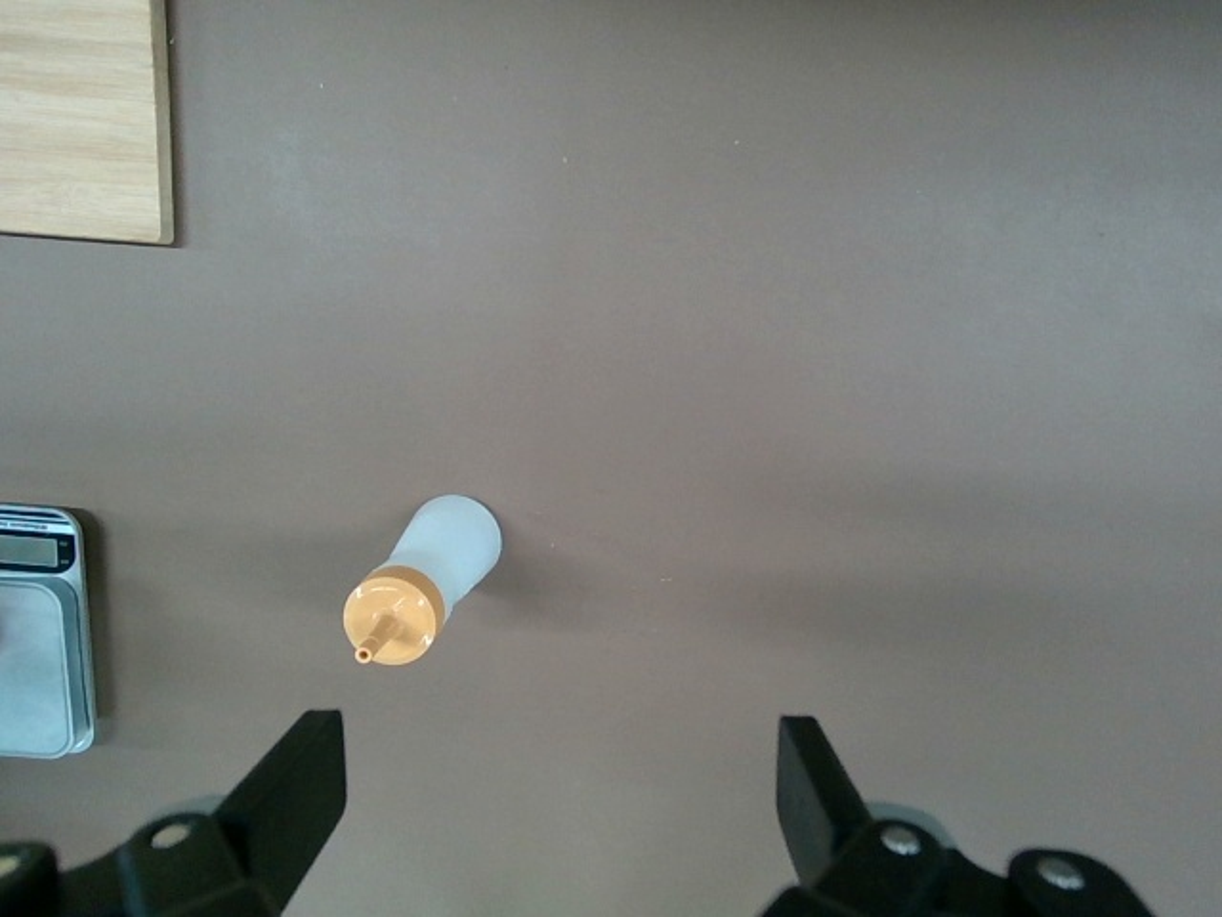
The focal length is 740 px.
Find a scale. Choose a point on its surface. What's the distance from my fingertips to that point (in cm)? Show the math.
Where the fingertips would meet: pixel (567, 730), depth ≈ 16.4 cm
Scale: pixel (39, 633), depth ≈ 55.4 cm
Ahead = object depth - fingertip depth = 55.4 - 16.4 = 39.0 cm
Right of the fingertips ≈ -42.6 cm
Down from the fingertips ≈ 7.0 cm
Distance = √(ahead² + right² + down²) = √(39.0² + (-42.6)² + 7.0²) = 58.2 cm
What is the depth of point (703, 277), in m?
0.522
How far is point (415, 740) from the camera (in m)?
0.601
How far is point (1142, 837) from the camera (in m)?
0.596
